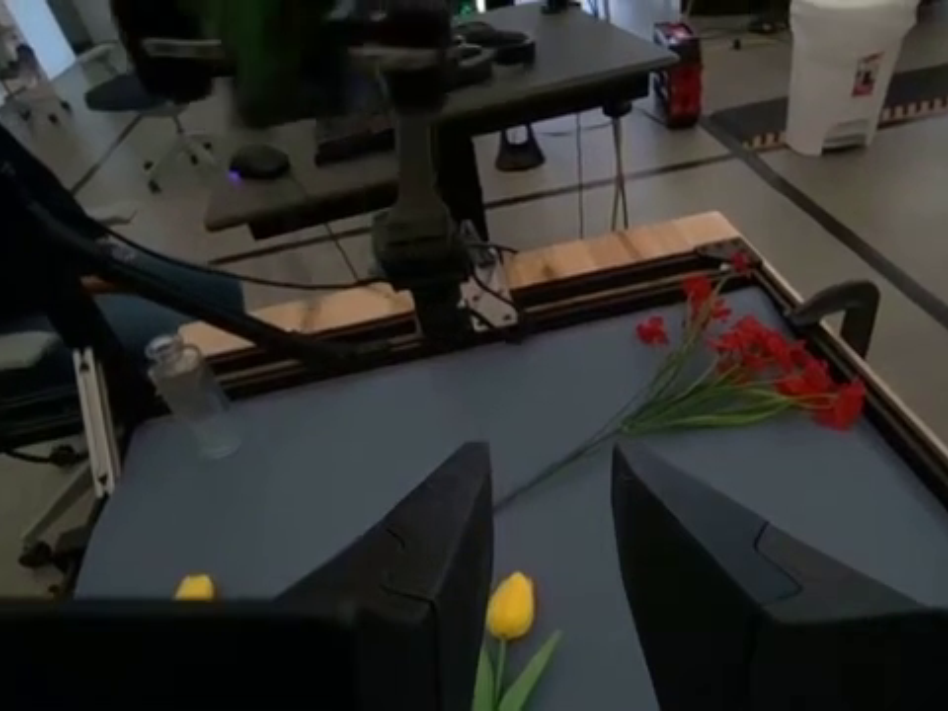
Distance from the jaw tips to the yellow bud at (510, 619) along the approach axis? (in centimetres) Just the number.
27.3
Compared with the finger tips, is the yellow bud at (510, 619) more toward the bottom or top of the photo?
bottom
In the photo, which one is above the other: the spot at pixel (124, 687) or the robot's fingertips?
the robot's fingertips
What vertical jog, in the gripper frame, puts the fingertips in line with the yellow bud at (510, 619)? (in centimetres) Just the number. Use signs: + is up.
-28.4
